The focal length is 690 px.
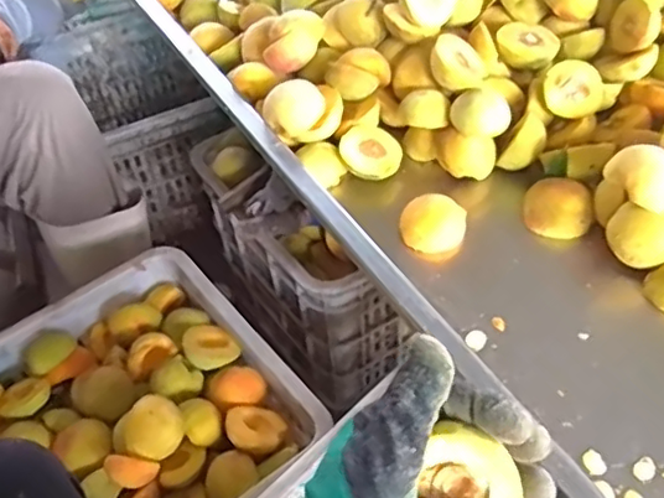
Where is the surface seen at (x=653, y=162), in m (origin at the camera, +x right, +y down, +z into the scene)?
(0.272, -0.073, 0.587)

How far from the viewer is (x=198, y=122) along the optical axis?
3.732 ft

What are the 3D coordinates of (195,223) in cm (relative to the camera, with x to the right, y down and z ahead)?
(-25.2, -4.7, 127.6)

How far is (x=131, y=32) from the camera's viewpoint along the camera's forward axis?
1332mm

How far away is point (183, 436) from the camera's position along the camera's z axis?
2.310 feet

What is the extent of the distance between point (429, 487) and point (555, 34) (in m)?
0.590

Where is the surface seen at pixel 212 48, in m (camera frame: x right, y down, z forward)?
(-0.156, -0.261, 0.904)

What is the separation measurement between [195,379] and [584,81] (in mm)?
519

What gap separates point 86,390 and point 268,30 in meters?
0.444

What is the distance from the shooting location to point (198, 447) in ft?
2.315

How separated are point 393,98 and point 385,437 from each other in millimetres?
522

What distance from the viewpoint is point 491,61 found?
74.9 centimetres

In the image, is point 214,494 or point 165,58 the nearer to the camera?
point 214,494

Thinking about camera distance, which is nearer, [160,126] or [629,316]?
[629,316]

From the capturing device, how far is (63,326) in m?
0.828

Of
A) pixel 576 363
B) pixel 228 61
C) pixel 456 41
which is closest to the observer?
pixel 576 363

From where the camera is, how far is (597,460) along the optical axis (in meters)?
0.504

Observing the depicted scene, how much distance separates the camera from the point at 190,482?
69.8 centimetres

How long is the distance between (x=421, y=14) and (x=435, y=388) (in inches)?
20.45

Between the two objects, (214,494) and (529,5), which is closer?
(214,494)

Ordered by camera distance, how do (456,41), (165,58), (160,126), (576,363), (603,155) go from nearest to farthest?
(576,363)
(603,155)
(456,41)
(160,126)
(165,58)

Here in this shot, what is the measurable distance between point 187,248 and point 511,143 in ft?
2.448

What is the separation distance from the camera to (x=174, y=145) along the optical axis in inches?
45.03
